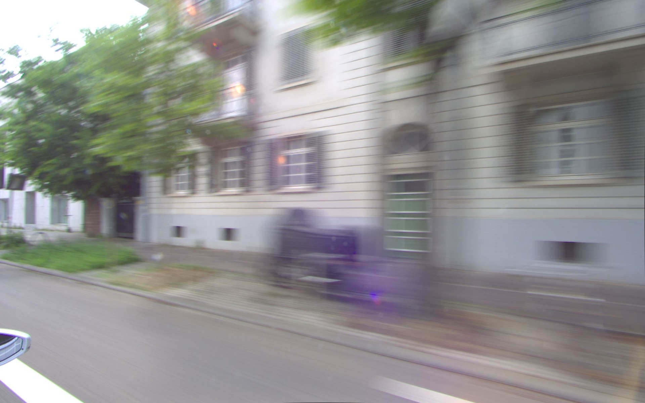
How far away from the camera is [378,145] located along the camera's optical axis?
9436mm

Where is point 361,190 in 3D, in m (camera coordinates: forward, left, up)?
(9.40, -1.12, 0.48)

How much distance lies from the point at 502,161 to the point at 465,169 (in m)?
0.82

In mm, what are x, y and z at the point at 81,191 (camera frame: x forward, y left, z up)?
(17701, 12941, 805)

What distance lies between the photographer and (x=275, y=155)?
1103 centimetres

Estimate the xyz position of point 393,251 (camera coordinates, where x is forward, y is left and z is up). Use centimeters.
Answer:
(954, -204, -122)

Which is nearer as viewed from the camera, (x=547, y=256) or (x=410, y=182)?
(x=547, y=256)

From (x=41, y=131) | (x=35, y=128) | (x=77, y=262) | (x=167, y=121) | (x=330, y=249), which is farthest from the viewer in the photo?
(x=41, y=131)

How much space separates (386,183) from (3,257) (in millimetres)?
12756

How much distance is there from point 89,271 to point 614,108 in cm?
1245

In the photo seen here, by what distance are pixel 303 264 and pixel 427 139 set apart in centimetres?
298

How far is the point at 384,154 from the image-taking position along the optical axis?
9.53 m

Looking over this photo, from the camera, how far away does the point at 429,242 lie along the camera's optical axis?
4.18 meters

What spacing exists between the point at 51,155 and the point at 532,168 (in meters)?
18.0

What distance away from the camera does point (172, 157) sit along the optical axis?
7808 mm

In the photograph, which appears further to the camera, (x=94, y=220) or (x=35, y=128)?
(x=94, y=220)

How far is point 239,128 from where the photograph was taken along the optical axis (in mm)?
8152

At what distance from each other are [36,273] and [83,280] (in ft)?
6.63

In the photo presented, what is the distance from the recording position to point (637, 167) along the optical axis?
6413 mm

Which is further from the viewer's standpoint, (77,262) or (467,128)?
(77,262)

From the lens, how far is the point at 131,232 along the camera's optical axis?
738 inches

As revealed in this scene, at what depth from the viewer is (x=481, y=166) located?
26.2ft

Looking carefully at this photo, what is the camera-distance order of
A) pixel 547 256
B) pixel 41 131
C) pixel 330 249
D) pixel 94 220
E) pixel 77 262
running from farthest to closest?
pixel 94 220 → pixel 41 131 → pixel 77 262 → pixel 547 256 → pixel 330 249
